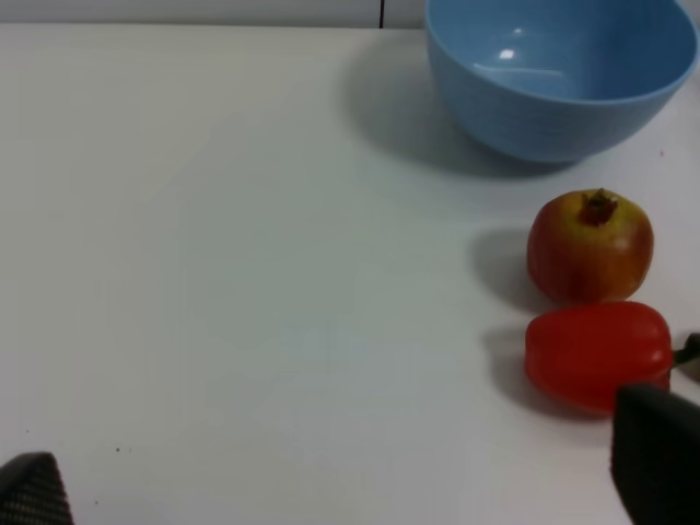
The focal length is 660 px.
Prompt: How far back from the lens is the spot at (633, 81), in cm? Just the number.
Response: 50.5

Prompt: I need to know which is nearer the camera, the spot at (182, 400) or the spot at (231, 54).
Response: spot at (182, 400)

Prompt: Which one is farther, camera-wise: the spot at (340, 245) or the spot at (559, 485)?
Response: spot at (340, 245)

Prompt: Which of the spot at (428, 502) or the spot at (363, 187) is the shorter distance from the camera?
Response: spot at (428, 502)

Prompt: Let me check the distance from the spot at (633, 81) to the spot at (363, 187). Measure in cm. Just the number.
Response: 21.8

Prompt: Distance between the spot at (231, 54) and the spot at (559, 485) please
Measure in cm. Just the number.
Response: 44.9

